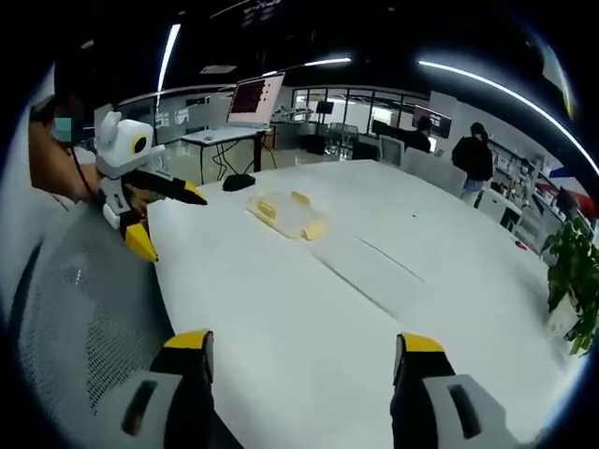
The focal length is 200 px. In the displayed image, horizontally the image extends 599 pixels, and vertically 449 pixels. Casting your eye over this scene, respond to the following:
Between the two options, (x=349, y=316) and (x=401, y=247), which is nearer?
(x=349, y=316)

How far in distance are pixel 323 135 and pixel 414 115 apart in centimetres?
270.6

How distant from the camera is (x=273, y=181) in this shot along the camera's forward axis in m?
0.592

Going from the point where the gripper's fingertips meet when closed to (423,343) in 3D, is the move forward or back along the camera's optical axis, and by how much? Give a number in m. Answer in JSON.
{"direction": "back", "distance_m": 0.052}

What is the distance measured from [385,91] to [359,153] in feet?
7.530

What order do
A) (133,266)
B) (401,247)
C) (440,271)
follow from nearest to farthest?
(133,266) → (440,271) → (401,247)

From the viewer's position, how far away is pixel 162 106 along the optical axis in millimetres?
3158

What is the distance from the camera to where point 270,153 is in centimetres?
391.1

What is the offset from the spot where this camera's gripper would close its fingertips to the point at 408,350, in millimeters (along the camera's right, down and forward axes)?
(42, 0, -52)

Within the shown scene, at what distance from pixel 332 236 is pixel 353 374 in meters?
0.255

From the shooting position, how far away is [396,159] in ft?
5.489

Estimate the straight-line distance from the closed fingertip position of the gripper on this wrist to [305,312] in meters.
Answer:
0.112

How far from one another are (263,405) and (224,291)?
157mm

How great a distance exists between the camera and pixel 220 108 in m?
4.038

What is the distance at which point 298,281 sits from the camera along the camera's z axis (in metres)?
0.275

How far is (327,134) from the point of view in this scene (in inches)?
174.62

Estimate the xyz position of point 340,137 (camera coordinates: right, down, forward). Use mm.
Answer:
(953, -2469, 4252)

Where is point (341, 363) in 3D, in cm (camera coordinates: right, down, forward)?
(4.3, 13.4, 17.9)

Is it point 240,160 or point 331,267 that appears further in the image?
point 240,160

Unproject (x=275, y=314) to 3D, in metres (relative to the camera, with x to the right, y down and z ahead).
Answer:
(-0.031, 0.093, 0.227)

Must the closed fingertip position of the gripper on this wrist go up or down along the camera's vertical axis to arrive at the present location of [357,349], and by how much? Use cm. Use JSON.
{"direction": "down", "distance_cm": 7.1}

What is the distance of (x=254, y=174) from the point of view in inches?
25.35

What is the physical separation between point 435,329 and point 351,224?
0.898 feet

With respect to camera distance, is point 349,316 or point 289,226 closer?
point 349,316

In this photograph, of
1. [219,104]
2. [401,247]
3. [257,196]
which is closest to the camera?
[401,247]

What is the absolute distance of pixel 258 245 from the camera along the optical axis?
333 millimetres

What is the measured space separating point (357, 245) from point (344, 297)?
0.128 metres
